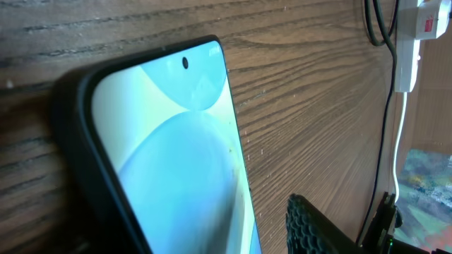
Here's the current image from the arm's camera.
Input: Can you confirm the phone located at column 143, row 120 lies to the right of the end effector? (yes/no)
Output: no
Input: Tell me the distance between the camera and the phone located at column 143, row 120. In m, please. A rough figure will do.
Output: 0.07 m
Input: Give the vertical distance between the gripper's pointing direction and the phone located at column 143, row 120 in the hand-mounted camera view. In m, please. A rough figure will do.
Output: 0.04 m up
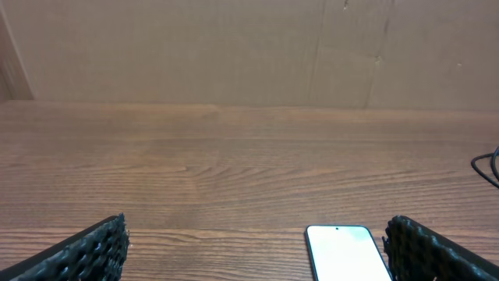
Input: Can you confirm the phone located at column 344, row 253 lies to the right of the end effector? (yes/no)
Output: yes
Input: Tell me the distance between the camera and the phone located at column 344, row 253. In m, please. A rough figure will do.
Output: 0.27 m
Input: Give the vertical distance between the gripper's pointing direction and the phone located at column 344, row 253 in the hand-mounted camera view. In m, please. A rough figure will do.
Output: 0.16 m down
